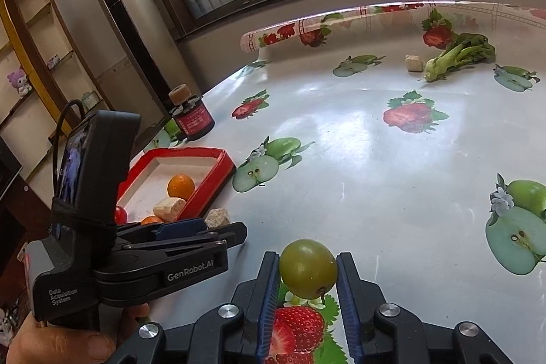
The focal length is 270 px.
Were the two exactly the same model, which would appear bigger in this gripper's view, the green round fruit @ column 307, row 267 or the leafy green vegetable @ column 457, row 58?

The green round fruit

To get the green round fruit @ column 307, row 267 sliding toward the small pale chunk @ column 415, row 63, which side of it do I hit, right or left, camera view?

Left

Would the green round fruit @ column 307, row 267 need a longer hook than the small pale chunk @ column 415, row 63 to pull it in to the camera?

No

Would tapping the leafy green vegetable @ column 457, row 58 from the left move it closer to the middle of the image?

No

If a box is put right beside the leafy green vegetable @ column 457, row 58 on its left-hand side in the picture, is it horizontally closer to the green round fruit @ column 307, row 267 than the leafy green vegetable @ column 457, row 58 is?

Yes

